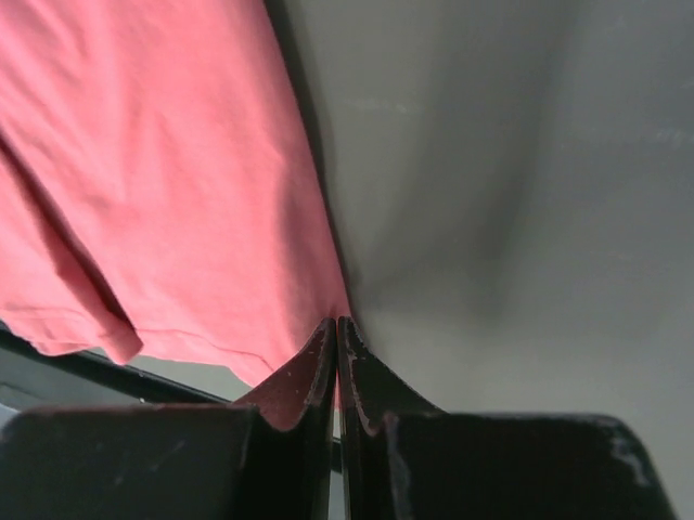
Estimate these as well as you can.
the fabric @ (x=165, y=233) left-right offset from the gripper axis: left 0.07m
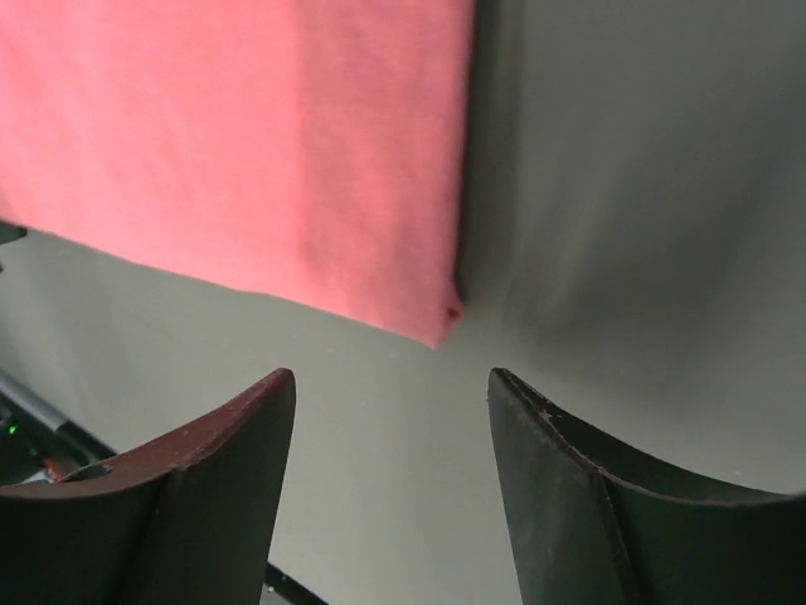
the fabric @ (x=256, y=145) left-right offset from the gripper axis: left 0.04m
